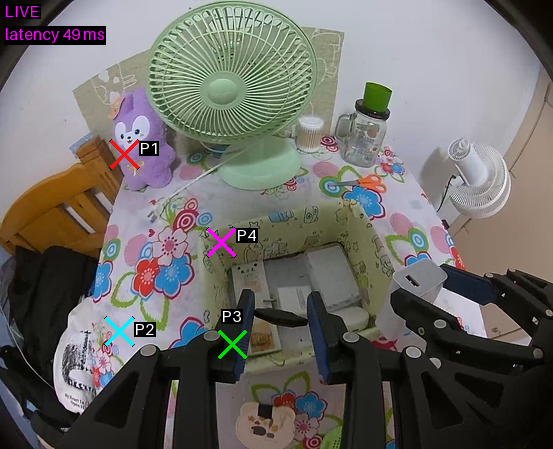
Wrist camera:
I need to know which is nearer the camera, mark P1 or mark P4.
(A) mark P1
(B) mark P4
B
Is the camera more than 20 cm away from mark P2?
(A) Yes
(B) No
A
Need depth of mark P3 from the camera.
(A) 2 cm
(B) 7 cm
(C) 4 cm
B
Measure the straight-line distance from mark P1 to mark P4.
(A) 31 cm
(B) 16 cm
A
